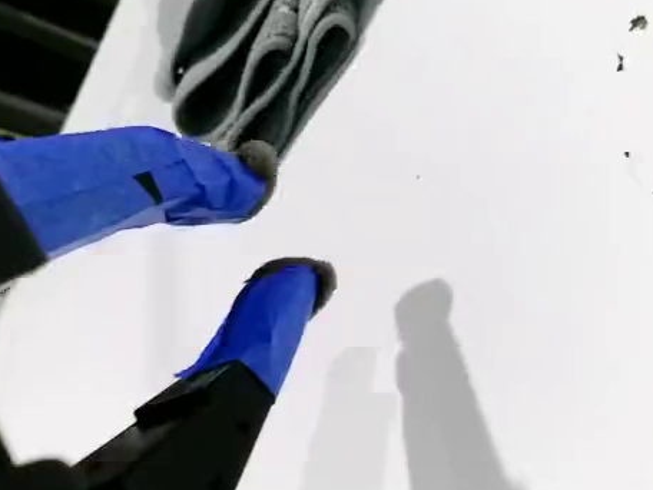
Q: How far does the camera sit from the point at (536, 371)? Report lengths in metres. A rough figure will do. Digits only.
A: 0.12
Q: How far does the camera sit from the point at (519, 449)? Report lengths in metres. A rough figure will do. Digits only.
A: 0.12
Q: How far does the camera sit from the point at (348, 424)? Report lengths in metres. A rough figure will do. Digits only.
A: 0.16
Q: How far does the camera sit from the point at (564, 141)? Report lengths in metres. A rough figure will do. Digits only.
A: 0.12
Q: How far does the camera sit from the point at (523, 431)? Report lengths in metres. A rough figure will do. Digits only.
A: 0.12
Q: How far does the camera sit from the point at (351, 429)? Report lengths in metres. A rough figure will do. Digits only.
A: 0.16
